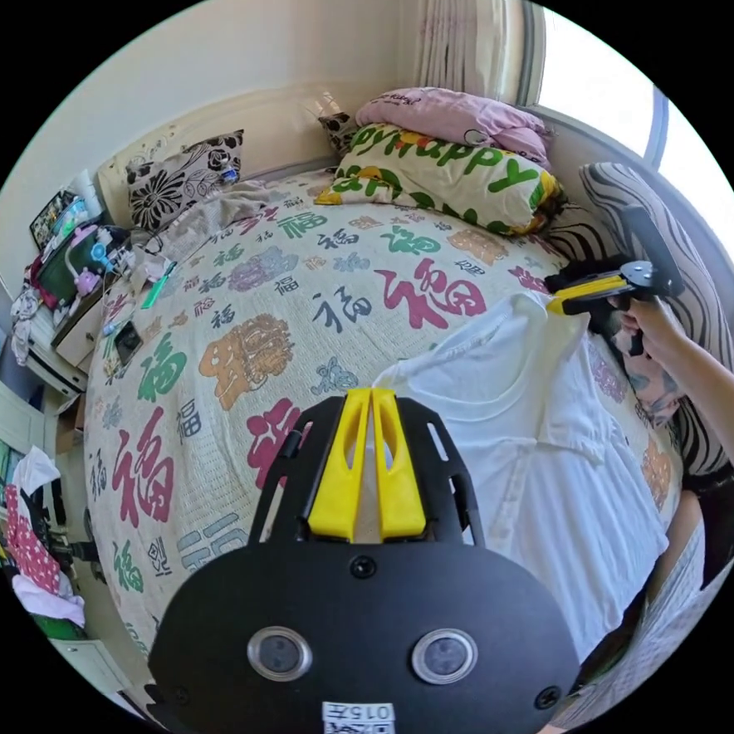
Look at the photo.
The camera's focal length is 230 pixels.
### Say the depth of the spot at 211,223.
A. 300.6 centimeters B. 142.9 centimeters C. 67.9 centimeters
C

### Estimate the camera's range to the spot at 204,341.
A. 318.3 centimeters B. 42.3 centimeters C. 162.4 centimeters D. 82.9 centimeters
B

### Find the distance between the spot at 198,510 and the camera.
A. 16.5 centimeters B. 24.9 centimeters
B

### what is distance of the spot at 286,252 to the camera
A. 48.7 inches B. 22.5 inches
B

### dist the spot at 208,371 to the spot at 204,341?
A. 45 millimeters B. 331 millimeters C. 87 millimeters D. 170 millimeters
C

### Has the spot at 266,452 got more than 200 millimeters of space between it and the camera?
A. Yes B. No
A

